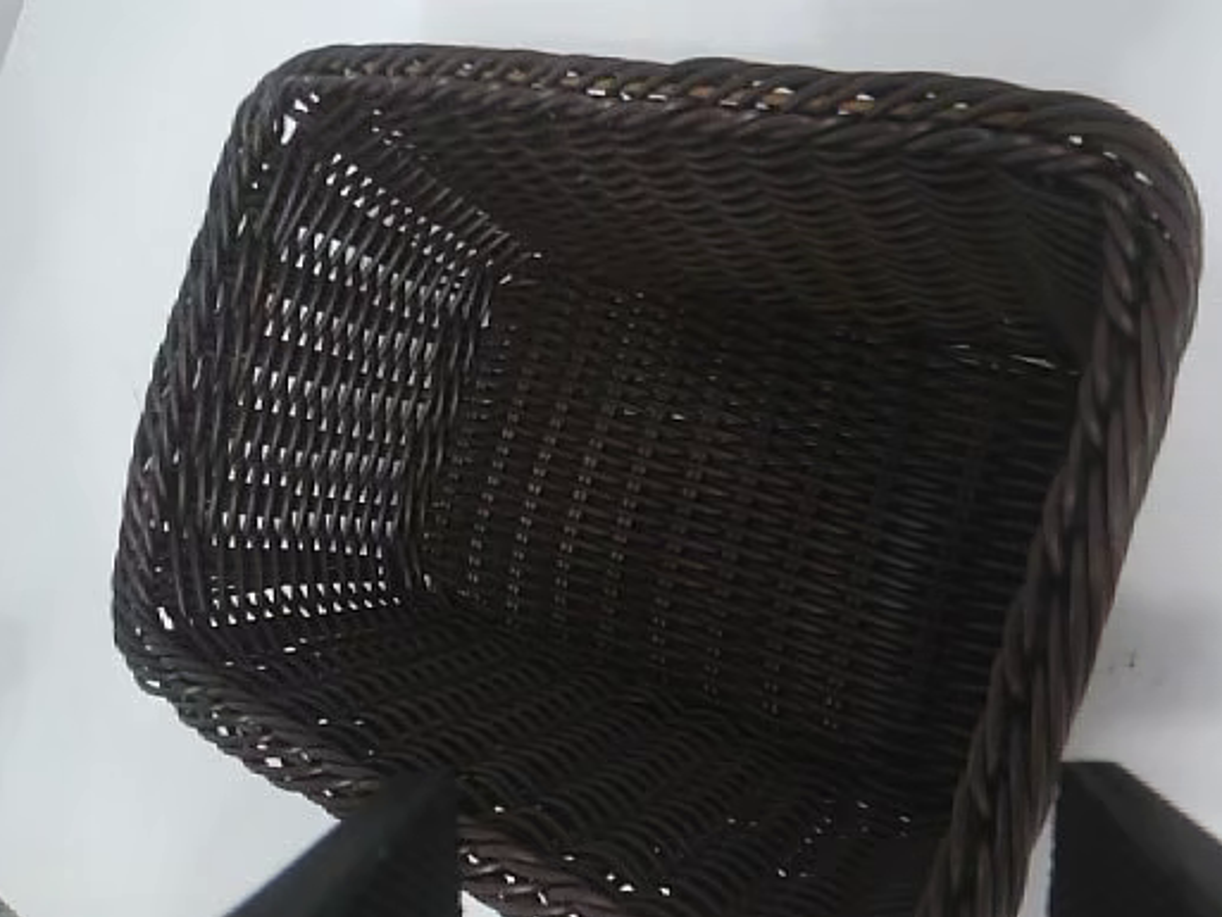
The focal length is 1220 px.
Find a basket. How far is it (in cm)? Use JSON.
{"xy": [644, 446], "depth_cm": 38.0}
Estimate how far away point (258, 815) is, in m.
0.474
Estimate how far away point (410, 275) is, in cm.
41.9
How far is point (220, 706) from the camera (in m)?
0.343
